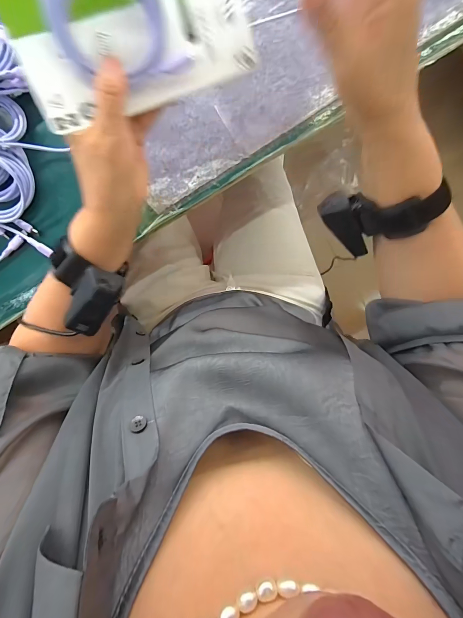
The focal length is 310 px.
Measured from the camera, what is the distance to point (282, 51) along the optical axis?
326 millimetres

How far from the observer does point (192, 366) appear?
0.841 ft

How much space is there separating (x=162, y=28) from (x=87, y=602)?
34.2 cm

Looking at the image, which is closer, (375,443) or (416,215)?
(375,443)

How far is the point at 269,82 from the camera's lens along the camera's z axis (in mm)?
332

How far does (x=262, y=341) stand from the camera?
30.5 cm

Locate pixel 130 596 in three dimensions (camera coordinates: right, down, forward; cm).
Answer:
(-5.0, 13.6, 15.3)

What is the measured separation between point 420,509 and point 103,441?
0.188m

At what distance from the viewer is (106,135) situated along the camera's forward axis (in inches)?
8.61

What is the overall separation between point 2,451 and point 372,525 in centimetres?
25.7

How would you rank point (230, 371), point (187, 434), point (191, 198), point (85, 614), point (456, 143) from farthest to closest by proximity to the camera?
1. point (456, 143)
2. point (191, 198)
3. point (230, 371)
4. point (187, 434)
5. point (85, 614)

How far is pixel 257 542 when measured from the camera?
17.4 cm

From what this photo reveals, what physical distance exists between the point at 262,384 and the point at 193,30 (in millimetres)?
286

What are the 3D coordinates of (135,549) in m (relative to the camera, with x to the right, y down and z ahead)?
(-0.053, 0.128, 0.170)

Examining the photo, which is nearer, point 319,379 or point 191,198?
point 319,379

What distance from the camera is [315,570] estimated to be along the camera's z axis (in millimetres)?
164

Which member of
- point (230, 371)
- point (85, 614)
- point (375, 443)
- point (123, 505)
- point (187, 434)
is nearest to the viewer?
point (85, 614)

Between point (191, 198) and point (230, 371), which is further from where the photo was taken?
point (191, 198)

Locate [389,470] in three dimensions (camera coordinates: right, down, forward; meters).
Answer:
(0.086, 0.088, 0.186)

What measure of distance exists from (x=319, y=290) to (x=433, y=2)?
373 millimetres

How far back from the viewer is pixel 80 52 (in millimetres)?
208

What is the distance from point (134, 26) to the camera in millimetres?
215

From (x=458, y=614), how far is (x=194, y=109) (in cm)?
42.3
